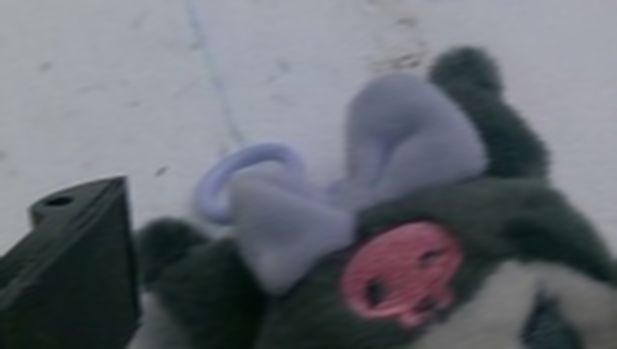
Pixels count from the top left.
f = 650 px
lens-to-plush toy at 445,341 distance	90 millimetres
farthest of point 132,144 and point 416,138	Point 132,144
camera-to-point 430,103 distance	113 millimetres
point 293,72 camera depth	183 millimetres
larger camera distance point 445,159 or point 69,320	Point 445,159
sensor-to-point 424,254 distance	96 millimetres
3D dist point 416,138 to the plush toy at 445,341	37 millimetres
